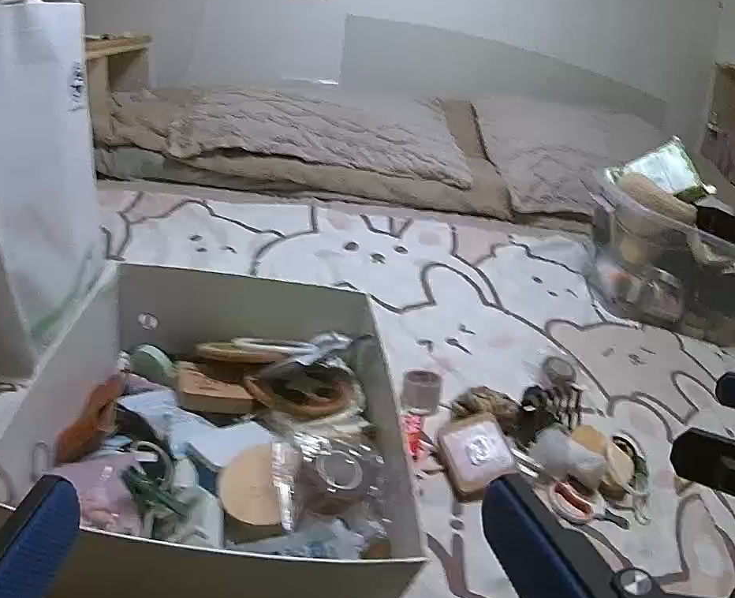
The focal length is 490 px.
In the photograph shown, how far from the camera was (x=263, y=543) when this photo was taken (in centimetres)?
26.2

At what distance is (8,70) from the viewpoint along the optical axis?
0.302 m

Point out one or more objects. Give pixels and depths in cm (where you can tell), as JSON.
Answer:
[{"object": "white open box", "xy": [251, 581], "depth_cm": 22.5}, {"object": "white tote bag", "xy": [14, 155], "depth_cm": 33.7}, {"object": "clear plastic bin", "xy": [677, 266]}, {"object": "small jar", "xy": [422, 390], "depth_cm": 51.3}]

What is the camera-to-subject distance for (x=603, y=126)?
125.4 cm

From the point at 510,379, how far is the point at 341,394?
260 millimetres

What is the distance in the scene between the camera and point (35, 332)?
404 mm

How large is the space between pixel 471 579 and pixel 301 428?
0.189m

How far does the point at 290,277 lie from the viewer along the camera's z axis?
713 mm

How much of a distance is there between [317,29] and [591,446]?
49.72 inches

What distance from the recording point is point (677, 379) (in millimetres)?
661

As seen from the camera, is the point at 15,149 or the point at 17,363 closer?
the point at 15,149

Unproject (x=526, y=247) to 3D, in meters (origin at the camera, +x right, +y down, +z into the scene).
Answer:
(0.324, -0.107, 0.946)

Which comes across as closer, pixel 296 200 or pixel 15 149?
pixel 15 149

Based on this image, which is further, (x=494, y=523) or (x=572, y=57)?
(x=572, y=57)

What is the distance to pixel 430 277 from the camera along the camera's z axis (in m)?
0.785

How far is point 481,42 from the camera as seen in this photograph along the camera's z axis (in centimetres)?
129.9

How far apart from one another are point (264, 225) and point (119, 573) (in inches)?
27.04

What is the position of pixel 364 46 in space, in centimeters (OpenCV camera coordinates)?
(2.0, -73.3, 128.3)
